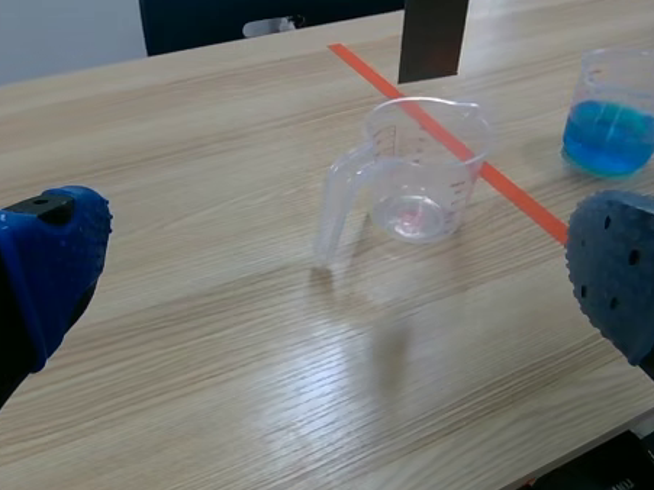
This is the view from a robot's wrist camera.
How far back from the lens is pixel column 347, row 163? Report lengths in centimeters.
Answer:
Somewhere near 39.8 cm.
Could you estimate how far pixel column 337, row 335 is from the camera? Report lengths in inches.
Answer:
The camera is 14.9 in from pixel column 337, row 335.
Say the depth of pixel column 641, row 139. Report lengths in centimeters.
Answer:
Approximately 49.1 cm.
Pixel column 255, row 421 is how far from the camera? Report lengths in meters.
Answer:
I'd estimate 0.328 m.
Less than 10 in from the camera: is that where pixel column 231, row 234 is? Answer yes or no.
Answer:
no
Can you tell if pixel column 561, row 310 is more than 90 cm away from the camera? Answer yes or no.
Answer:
no
